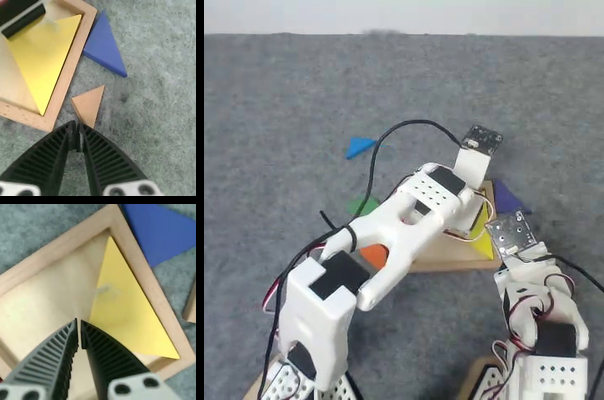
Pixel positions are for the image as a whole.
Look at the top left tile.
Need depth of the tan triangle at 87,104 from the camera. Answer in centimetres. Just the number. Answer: 16
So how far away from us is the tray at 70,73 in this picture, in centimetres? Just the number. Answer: 16
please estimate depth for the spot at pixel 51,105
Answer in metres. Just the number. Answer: 0.14
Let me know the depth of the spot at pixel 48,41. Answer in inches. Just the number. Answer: 6
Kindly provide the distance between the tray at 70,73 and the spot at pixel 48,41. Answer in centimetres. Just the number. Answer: 3
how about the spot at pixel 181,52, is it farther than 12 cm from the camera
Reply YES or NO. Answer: YES
